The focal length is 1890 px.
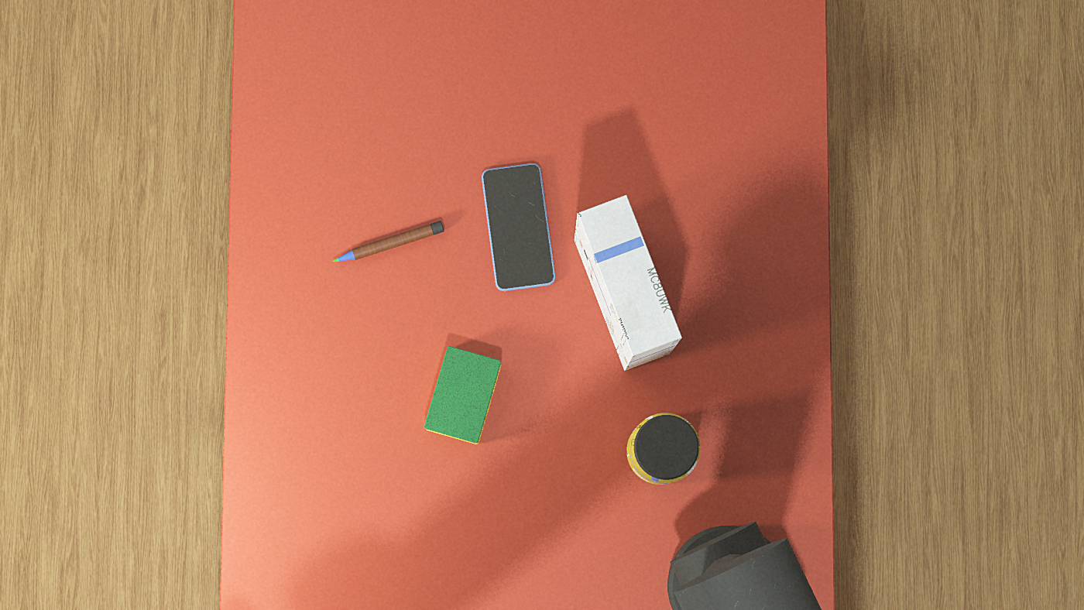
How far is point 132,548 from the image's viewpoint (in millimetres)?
2936

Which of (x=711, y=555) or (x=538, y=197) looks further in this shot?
(x=538, y=197)

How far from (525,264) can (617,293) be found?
220 millimetres

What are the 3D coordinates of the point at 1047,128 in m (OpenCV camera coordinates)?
(0.807, -0.282, 3.014)

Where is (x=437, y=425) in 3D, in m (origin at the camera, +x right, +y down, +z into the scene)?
(-0.120, 0.138, 2.173)

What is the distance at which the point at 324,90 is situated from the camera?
2.252 meters

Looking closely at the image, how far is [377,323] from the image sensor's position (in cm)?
222.0

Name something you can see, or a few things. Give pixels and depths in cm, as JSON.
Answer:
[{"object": "marker", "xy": [392, 241], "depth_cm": 221.7}, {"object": "sponge", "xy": [463, 395], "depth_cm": 217.7}]

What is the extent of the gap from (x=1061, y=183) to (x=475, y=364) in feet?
4.100

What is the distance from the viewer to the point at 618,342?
2.147 m

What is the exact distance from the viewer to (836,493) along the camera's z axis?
9.668 ft

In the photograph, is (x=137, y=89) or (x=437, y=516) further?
(x=137, y=89)

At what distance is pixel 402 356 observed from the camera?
7.268 ft

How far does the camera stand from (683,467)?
2.077m

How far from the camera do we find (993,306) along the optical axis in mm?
2981

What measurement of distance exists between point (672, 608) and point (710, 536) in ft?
0.315

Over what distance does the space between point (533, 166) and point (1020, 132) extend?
3.621 feet

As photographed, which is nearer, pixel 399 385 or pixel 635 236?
pixel 635 236
